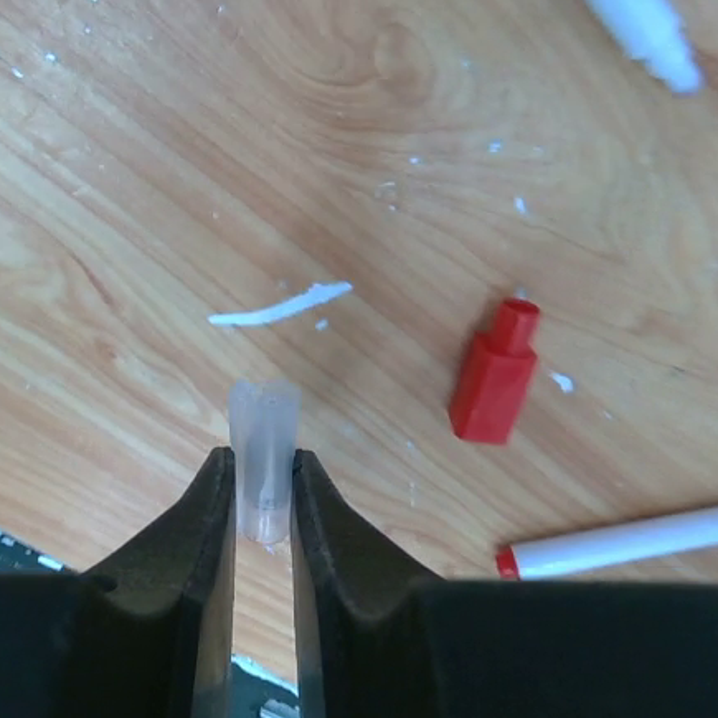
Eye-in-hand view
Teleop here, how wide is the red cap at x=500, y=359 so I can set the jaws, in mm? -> 15 mm.
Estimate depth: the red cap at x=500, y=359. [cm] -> 14.2 cm.
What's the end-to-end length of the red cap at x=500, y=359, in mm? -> 34 mm.
